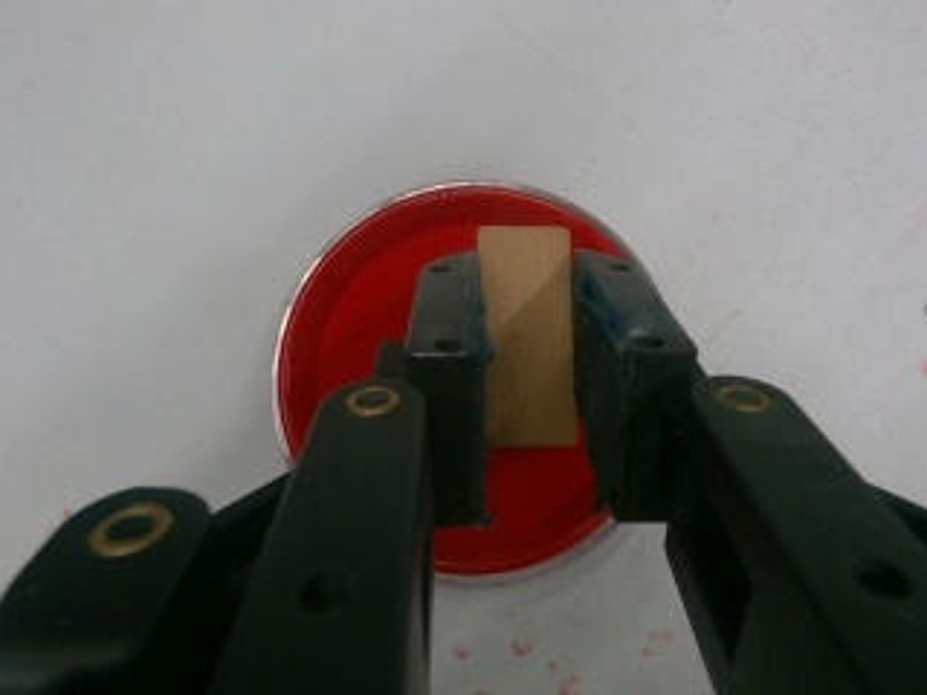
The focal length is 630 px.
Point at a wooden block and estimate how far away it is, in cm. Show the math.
Pixel: (525, 253)
Edge pixels: (523, 225), (531, 445)
Apparent span = √((531 − 523)² + (445 − 225)²) = 220 px
Real span ≈ 3.7 cm
Distance from the camera = focal length × real span ÷ apparent span = 630 × 3.7 ÷ 220 = 10.6 cm
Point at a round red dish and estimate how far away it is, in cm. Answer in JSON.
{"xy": [349, 311], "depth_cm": 12.9}
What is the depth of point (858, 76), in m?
0.14
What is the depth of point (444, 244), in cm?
13.1
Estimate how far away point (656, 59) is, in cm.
14.5
